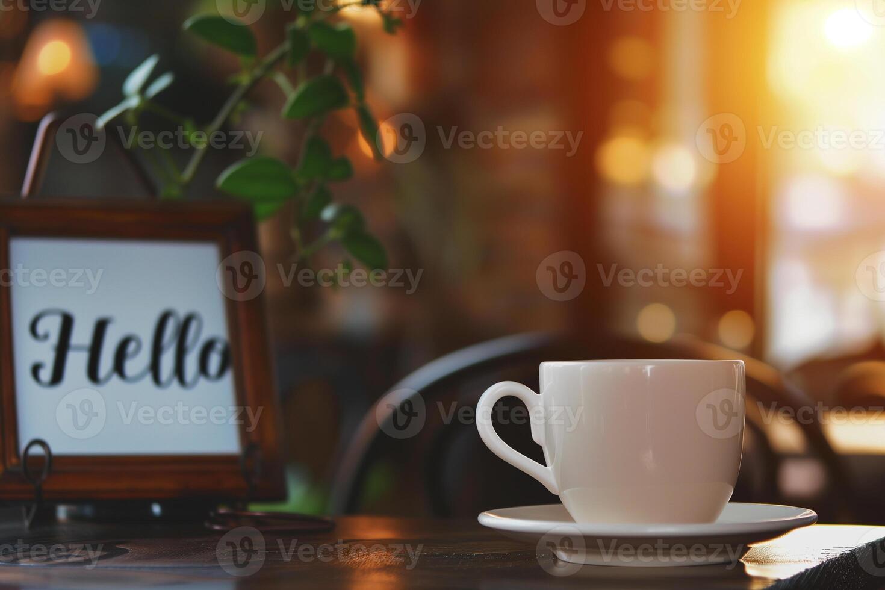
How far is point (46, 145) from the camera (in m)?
1.496
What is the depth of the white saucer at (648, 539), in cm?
121.6
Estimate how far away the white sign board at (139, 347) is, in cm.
145.7
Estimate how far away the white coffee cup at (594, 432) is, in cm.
125.4
